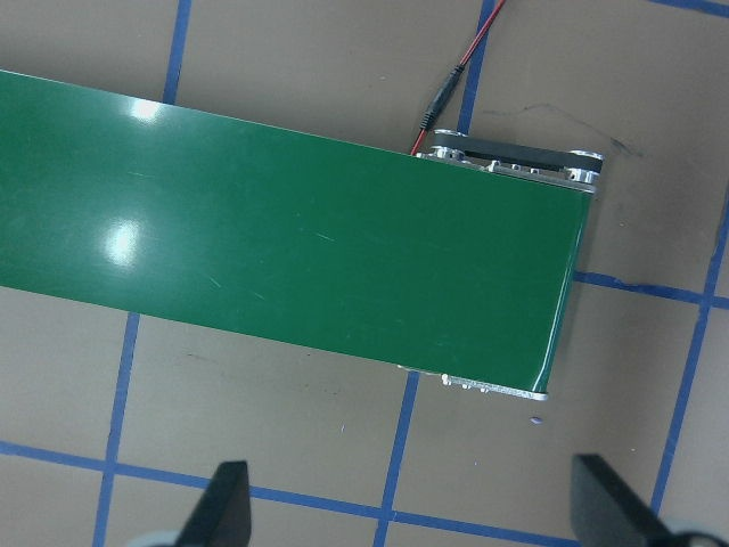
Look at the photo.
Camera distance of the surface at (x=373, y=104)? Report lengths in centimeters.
It's roughly 43.4cm from the lens.
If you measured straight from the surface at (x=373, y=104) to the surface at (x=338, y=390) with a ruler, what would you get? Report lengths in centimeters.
Roughly 24.4cm.
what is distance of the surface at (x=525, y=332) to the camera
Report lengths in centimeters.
It's about 38.5cm away.
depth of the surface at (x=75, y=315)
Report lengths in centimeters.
Depth: 44.7cm.
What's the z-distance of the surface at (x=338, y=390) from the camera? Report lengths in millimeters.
Estimated at 457mm.
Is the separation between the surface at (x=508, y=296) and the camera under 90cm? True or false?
true
